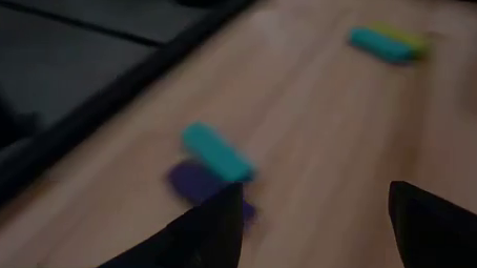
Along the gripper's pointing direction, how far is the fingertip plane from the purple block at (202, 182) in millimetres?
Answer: ~129 mm
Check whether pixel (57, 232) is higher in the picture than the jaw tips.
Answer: no
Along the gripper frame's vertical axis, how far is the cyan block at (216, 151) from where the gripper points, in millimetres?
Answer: down: 49 mm
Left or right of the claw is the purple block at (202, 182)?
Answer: left
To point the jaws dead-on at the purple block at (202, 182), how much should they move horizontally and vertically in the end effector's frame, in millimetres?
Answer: left: 73 mm, then down: 62 mm
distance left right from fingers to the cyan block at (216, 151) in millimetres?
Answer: left: 67 mm
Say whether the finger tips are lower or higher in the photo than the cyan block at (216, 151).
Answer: lower
